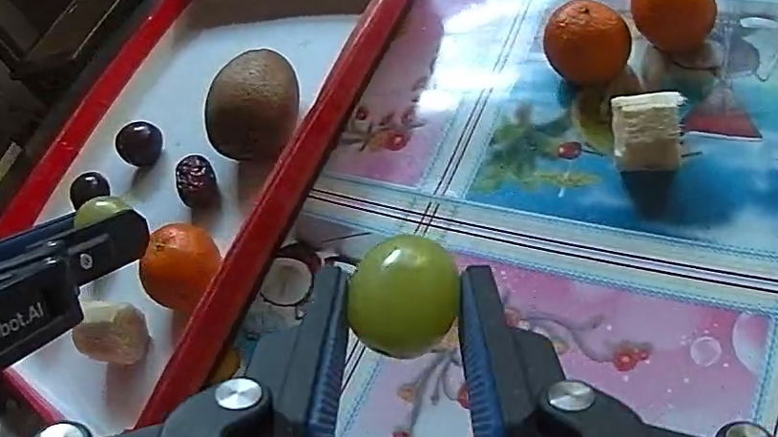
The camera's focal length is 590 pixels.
Working leftmost-first in the camera view, which should be grasped before the other, the kiwi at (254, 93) or the banana chunk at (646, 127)? -> the kiwi
Is it a mistake to think the banana chunk is larger in real life than the kiwi? -> yes
With only a small cloth at hand, which would be harder to cover completely, the banana chunk or the kiwi? -> the kiwi
If the wrist camera rolled 180 degrees about its lens axis, on which side of the kiwi would the banana chunk appear, right or left? -> left
